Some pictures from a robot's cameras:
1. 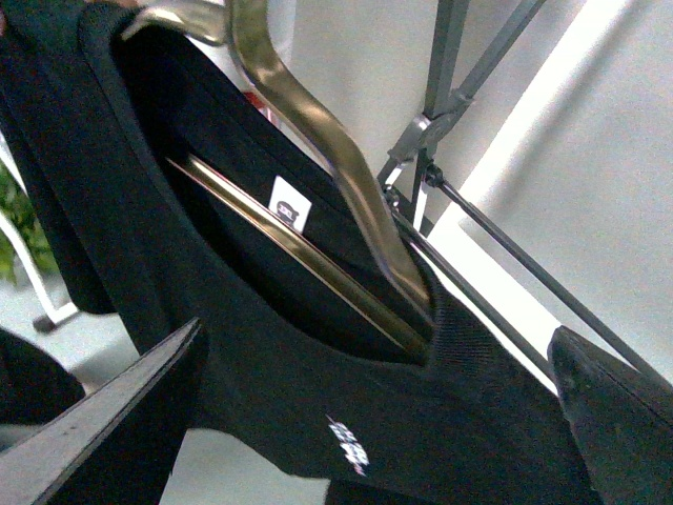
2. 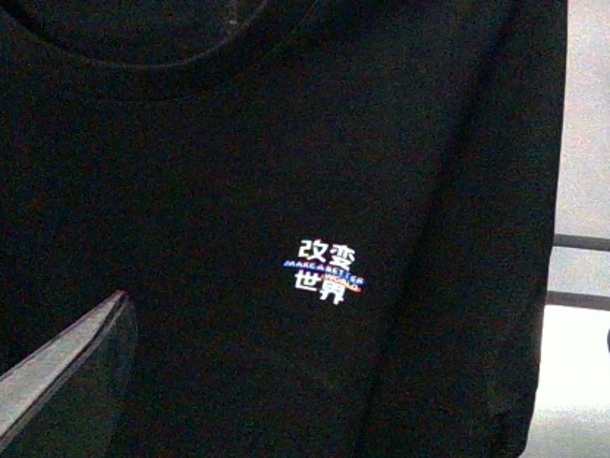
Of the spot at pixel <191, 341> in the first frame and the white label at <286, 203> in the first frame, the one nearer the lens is the spot at pixel <191, 341> in the first frame.
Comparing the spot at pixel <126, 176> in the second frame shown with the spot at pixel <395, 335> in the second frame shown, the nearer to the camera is the spot at pixel <126, 176> in the second frame shown.
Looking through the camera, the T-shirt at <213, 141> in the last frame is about 0.267 metres away.
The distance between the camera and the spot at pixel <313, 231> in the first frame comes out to 0.165 metres.
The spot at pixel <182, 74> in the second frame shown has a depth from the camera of 0.243 metres.
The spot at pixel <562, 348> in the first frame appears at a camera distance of 0.096 metres.
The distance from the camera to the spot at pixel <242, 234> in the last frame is 0.300 metres.
